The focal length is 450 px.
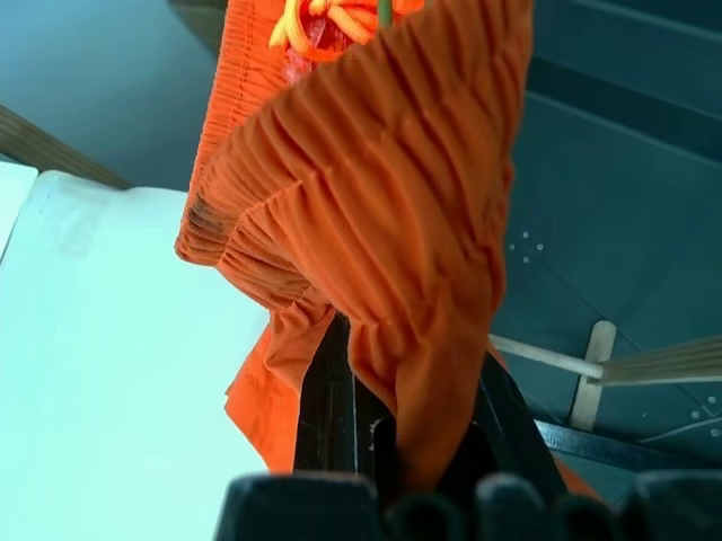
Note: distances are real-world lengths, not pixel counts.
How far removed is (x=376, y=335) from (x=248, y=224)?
36 millimetres

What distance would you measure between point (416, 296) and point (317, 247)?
0.053 ft

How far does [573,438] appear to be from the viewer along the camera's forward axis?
0.76 metres

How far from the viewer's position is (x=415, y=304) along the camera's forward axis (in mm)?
62

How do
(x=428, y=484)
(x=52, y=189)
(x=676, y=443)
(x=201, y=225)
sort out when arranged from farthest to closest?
(x=676, y=443) → (x=52, y=189) → (x=201, y=225) → (x=428, y=484)

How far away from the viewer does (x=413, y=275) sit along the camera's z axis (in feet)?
0.20

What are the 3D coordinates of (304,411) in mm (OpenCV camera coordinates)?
(-7, 21, 64)

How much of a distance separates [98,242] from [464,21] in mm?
442

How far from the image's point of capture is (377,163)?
63 mm

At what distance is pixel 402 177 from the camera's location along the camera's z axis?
2.43 inches

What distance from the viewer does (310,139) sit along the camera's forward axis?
2.54 inches

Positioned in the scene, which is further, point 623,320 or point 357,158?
point 623,320

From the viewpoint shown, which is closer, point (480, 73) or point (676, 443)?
point (480, 73)

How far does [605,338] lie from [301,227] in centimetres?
95.2

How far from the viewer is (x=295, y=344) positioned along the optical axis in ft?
0.38

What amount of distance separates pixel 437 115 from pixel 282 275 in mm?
55

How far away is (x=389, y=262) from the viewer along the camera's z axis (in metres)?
0.06

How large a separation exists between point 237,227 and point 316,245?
3.1cm

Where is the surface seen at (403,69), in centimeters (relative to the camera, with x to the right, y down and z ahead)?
(0.7, -2.8, 6.3)

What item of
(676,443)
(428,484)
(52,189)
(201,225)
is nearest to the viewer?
(428,484)

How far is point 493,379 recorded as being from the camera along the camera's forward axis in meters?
0.07

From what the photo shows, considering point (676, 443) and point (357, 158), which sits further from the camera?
point (676, 443)

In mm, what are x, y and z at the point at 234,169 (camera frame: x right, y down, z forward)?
(-20, -16, 72)
